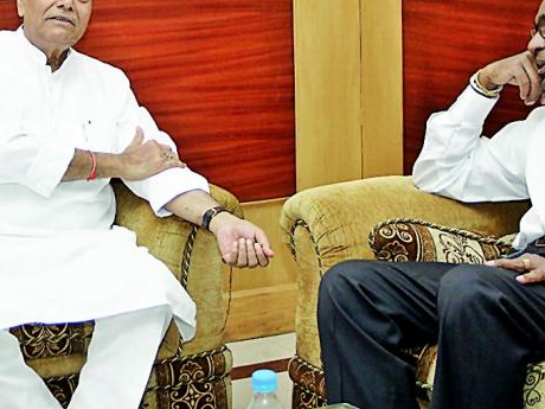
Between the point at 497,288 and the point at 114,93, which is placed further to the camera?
the point at 114,93

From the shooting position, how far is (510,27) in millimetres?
4427

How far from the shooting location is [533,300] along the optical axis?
3166mm

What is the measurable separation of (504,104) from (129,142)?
1172 millimetres

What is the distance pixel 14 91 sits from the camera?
12.3 ft

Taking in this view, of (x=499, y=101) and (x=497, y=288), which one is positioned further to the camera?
(x=499, y=101)

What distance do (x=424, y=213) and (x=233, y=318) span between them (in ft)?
4.47

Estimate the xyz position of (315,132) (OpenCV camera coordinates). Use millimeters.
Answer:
(140, -233, 5005)

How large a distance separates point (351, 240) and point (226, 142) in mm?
1307

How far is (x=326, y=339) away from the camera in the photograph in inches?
133

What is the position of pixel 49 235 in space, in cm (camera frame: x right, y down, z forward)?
(-54, 7, 374)

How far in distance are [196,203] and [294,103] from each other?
133cm

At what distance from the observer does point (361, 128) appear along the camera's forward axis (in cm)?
509

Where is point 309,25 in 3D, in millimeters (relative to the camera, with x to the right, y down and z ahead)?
(119, -569, 4926)

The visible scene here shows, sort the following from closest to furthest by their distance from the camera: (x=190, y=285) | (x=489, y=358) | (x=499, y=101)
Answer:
(x=489, y=358) → (x=190, y=285) → (x=499, y=101)

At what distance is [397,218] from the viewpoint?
11.8ft

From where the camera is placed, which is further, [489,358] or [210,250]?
[210,250]

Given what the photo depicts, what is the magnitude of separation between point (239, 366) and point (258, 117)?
0.80m

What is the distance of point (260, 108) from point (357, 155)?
0.40 meters

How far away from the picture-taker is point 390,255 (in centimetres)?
354

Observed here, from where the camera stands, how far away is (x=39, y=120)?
3.79m

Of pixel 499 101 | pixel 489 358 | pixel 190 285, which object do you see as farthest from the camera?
pixel 499 101

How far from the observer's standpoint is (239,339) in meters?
4.96
